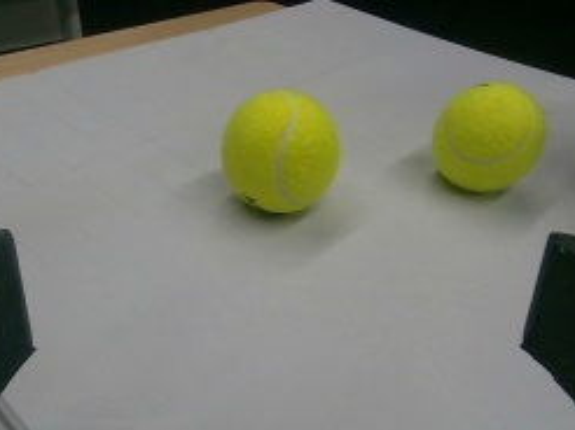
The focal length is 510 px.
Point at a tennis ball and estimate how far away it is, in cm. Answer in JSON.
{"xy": [281, 146], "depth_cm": 25.7}
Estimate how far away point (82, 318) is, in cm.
22.6
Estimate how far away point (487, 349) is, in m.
0.23
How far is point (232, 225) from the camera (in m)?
0.29
